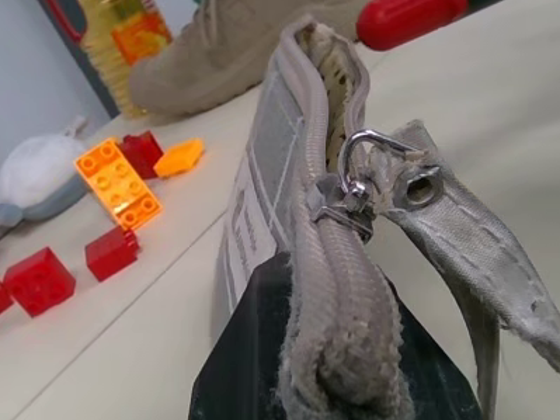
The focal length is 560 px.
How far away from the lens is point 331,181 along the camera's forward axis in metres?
0.081

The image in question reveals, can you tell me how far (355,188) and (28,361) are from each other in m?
0.275

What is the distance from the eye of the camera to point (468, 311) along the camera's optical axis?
0.266 feet

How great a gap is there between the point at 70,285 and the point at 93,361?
0.090 m

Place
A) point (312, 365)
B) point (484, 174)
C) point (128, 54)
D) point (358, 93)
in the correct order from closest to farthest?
1. point (312, 365)
2. point (358, 93)
3. point (484, 174)
4. point (128, 54)

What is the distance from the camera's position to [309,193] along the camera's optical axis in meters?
0.084

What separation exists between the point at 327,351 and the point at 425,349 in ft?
0.067

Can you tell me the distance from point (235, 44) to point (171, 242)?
23.6cm

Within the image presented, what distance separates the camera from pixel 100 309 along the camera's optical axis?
0.307 meters

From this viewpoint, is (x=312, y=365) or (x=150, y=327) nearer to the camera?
(x=312, y=365)

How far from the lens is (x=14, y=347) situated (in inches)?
12.35

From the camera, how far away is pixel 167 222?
36.4 centimetres

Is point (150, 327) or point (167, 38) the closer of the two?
point (150, 327)

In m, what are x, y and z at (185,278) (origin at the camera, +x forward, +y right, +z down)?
(0.291, -0.050, 0.037)

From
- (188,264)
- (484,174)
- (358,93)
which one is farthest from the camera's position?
(188,264)

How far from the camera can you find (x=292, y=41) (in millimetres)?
149

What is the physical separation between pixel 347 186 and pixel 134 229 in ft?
1.048

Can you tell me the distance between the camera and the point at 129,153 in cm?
43.9

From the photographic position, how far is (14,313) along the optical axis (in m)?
0.353

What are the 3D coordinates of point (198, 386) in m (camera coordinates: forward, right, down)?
(0.070, -0.010, 0.023)

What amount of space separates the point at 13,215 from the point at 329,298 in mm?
454

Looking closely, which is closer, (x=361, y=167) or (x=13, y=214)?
(x=361, y=167)

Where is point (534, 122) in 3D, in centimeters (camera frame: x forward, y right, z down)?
(26.4, 11.8, -4.1)
